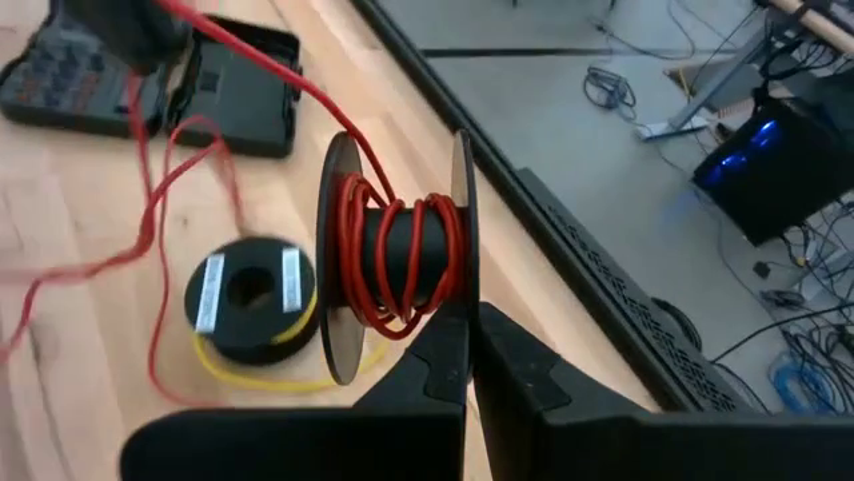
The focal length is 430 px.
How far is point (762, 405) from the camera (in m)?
1.421
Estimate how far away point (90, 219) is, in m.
0.264
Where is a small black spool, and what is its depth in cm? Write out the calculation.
Pixel: (250, 287)
Endpoints: (247, 238), (253, 365)
Size in the image = √((253 − 247)² + (365 − 238)²) = 127 px
Actual size ≈ 7.0 cm
Distance = focal length × actual size ÷ size in the image = 430 × 7.0 ÷ 127 = 23.7 cm
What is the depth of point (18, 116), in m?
0.281
